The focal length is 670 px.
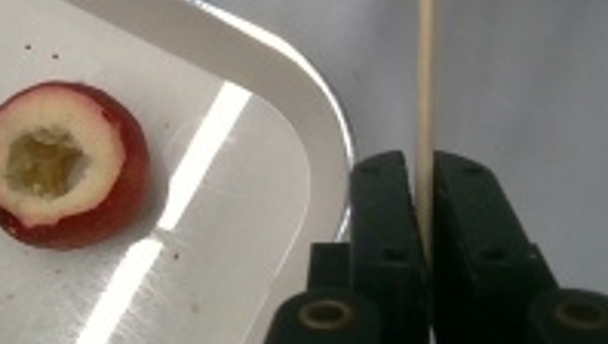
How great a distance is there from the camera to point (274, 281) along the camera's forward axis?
13.7cm

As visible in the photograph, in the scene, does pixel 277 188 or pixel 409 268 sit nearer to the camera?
pixel 409 268

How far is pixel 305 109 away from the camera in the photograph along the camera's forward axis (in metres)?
0.136

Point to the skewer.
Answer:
(428, 32)

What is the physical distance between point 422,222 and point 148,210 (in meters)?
0.069

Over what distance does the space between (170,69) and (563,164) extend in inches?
3.46

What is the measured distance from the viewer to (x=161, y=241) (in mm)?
138

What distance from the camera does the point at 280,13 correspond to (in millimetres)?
149

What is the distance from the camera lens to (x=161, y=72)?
0.471 ft

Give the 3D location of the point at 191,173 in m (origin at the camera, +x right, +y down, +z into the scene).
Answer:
(-0.023, 0.000, 0.140)

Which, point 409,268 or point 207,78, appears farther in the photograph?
point 207,78

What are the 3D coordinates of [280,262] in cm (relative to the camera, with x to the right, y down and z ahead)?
(-0.5, 1.9, 13.7)

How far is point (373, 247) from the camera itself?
77 millimetres

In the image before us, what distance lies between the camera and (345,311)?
69 mm

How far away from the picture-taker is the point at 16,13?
145mm

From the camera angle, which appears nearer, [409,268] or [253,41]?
[409,268]

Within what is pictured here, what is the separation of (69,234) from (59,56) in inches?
1.70

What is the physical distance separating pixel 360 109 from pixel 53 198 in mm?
65
